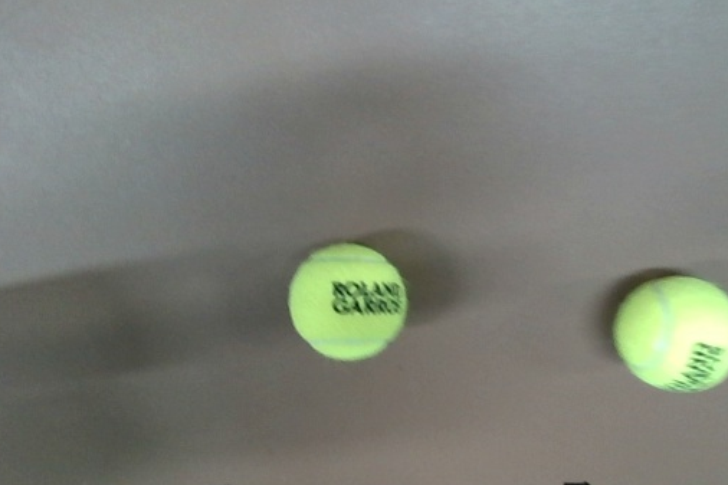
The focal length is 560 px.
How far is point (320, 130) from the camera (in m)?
0.326
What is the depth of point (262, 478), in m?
0.435
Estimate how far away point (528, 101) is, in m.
0.313
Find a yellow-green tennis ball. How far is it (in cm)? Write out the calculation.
Location: (678, 333)
Opposite edges: (679, 277), (679, 390)
Span in pixels = 390 - 277 = 113 px
Actual span: about 6.5 cm
Depth = focal length * actual span / span in pixels = 560 * 6.5 / 113 = 32.2 cm
